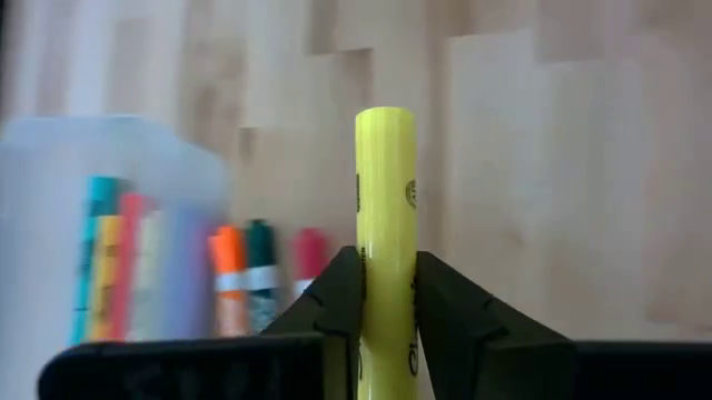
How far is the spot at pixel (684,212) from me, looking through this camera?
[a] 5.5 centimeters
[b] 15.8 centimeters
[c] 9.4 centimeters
[b]
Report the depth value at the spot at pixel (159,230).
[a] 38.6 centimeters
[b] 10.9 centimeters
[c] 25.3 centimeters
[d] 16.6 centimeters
[c]
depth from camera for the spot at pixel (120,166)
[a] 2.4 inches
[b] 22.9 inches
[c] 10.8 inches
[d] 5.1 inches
[c]
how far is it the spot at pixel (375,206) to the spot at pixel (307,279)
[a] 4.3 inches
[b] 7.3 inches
[a]
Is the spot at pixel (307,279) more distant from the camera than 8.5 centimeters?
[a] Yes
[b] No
[a]
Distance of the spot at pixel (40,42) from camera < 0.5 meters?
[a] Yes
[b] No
[a]
